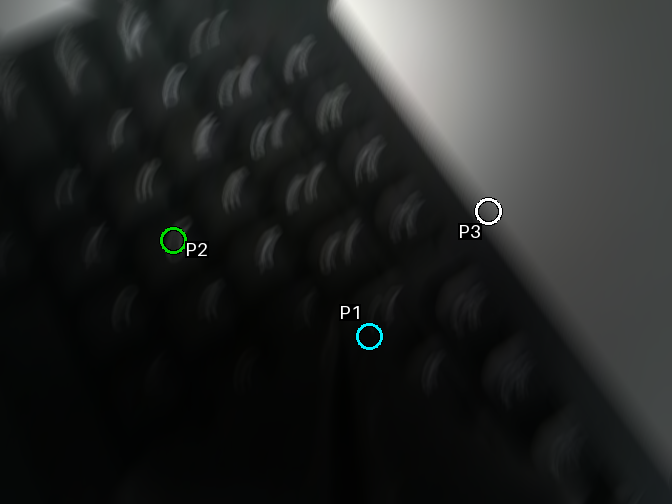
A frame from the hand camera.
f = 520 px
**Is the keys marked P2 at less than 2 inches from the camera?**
No

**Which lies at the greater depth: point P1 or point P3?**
Point P3

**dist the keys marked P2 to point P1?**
Approximately 2.4 inches

